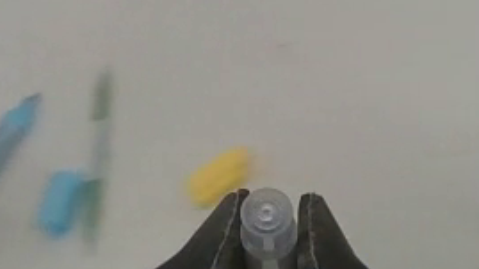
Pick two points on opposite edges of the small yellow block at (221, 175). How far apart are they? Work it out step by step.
Real span ≈ 5.0 cm
Opposite edges: (190, 197), (250, 156)
Span in pixels = √((250 − 190)² + (197 − 156)²) = 73 px
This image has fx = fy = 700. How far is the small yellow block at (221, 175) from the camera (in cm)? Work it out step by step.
Depth = focal length × real span / span in pixels = 700 × 5.0 / 73 = 47.9 cm
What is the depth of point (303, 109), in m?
0.476
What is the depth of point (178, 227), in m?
0.461
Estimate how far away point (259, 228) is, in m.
0.123
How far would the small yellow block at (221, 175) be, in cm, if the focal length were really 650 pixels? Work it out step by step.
Depth = focal length × real span / span in pixels = 650 × 5.0 / 73 = 44.5 cm
